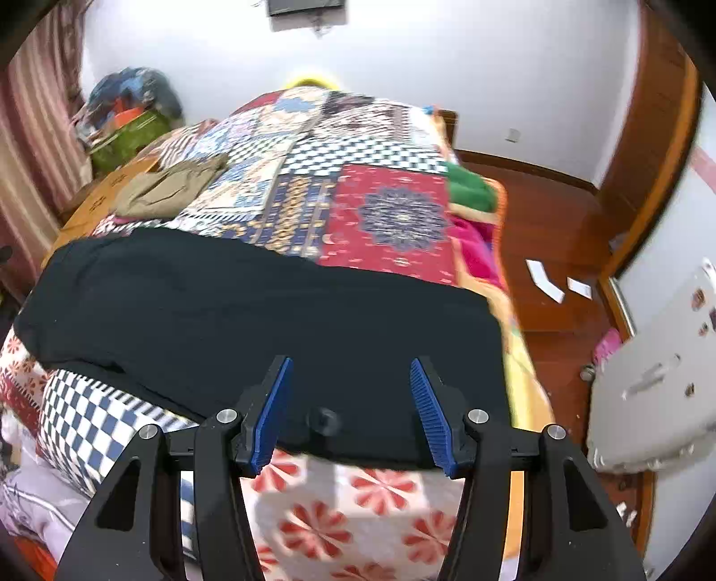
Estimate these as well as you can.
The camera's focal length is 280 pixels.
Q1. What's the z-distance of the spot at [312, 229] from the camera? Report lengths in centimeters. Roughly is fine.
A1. Approximately 33 centimeters.

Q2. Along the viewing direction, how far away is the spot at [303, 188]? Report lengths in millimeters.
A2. Approximately 359 millimeters.

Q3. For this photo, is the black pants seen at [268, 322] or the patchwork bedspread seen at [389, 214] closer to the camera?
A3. The black pants.

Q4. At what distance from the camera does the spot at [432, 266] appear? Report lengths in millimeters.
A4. Approximately 305 millimeters.

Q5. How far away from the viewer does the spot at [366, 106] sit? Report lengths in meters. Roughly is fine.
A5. Approximately 0.57 meters.

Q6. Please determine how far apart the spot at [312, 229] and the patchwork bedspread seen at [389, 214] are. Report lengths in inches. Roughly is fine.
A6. Approximately 4 inches.

